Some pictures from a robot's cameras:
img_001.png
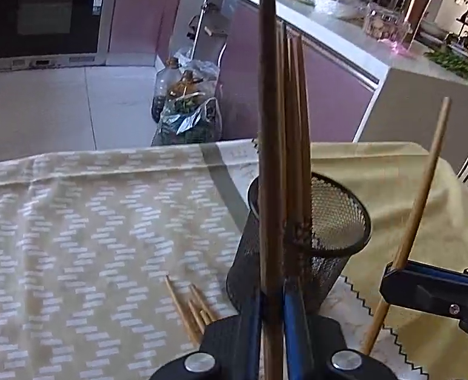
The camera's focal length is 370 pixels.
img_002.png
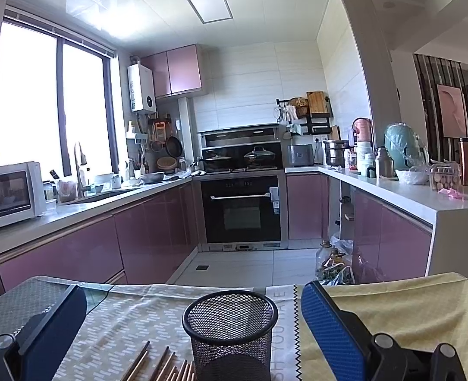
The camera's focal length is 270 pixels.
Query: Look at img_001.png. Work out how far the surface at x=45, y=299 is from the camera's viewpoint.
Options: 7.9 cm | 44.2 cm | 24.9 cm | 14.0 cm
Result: 24.9 cm
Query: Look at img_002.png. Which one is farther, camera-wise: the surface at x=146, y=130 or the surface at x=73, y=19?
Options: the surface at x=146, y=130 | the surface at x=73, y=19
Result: the surface at x=146, y=130
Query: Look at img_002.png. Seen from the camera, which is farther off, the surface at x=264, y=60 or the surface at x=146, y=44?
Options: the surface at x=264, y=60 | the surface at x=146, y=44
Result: the surface at x=264, y=60
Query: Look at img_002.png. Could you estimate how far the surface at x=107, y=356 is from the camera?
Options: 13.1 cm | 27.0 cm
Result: 27.0 cm
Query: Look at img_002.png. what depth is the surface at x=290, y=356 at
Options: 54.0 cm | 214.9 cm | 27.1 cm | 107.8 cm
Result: 27.1 cm
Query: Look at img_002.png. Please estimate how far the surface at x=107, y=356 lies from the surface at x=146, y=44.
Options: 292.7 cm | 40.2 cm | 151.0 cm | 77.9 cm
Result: 292.7 cm
